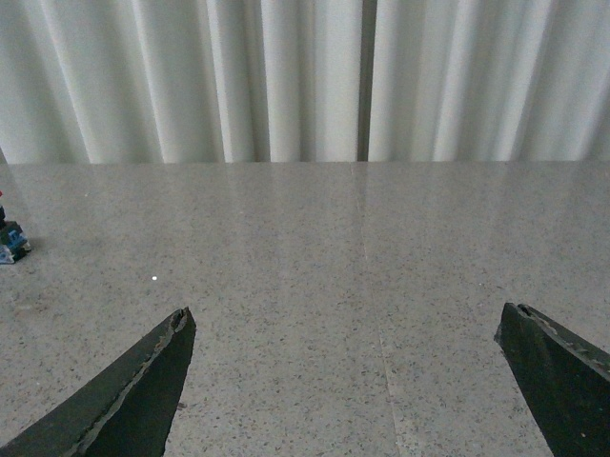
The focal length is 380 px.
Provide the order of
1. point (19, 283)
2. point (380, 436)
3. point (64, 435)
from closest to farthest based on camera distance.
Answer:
point (64, 435)
point (380, 436)
point (19, 283)

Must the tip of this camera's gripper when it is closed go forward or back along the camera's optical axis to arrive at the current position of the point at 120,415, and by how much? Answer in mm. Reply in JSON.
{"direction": "back", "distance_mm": 34}

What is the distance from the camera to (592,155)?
68.3 cm

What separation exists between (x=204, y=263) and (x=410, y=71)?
1.566 feet

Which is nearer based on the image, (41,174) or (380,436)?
(380,436)

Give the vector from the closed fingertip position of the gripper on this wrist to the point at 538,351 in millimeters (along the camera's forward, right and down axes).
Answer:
(-15, 45, 5)

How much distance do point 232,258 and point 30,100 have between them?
0.550 metres

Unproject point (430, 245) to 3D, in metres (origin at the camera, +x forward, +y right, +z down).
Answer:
(0.436, 0.144, 0.014)

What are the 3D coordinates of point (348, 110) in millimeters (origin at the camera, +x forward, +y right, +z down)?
(659, 75, -213)

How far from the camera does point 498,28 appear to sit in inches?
23.71

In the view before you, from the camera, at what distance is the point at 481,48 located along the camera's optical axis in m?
0.609

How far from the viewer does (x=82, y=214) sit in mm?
510

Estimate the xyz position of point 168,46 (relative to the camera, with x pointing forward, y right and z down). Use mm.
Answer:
(614, -224, -305)

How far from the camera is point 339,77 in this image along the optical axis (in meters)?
0.635

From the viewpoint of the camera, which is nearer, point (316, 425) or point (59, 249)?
point (316, 425)

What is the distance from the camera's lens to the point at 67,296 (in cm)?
36.2

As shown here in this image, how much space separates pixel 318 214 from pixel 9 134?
0.599 metres

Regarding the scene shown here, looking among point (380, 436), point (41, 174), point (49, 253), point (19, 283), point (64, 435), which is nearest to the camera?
point (64, 435)

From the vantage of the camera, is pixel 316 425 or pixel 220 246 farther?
pixel 220 246

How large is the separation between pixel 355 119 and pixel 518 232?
1.106 ft

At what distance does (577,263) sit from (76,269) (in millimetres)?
533

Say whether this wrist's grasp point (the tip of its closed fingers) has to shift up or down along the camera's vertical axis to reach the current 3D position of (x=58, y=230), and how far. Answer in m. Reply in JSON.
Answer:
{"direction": "up", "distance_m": 0.025}

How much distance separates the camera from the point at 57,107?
69.4cm

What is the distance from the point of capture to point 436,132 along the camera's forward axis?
0.679 metres

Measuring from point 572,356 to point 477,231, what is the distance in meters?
0.415

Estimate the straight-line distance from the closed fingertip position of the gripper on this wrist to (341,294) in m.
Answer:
0.266

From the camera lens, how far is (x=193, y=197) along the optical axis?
0.554 metres
